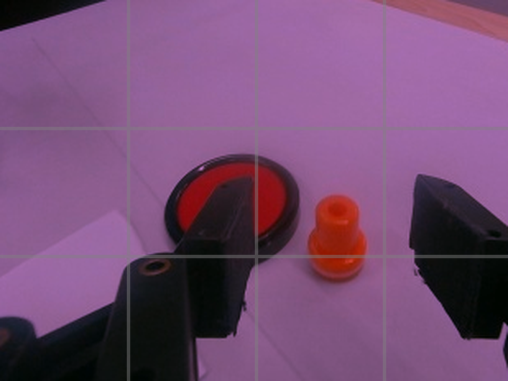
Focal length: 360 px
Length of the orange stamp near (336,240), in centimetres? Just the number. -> 4
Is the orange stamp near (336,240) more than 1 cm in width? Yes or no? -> Yes.
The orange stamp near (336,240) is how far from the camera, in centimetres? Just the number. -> 15
